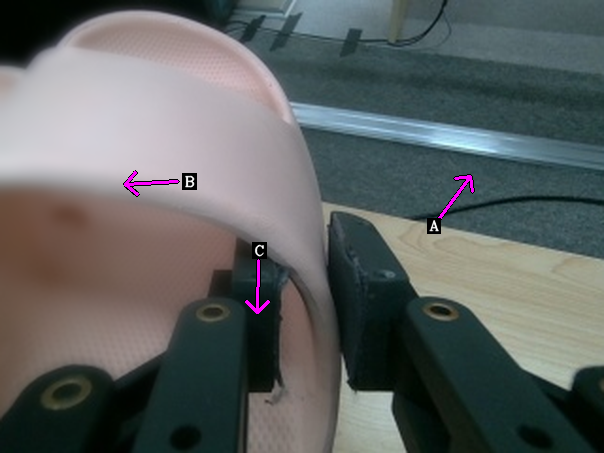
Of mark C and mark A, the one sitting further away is mark A.
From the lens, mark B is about 70 mm away.
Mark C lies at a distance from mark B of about 34 mm.
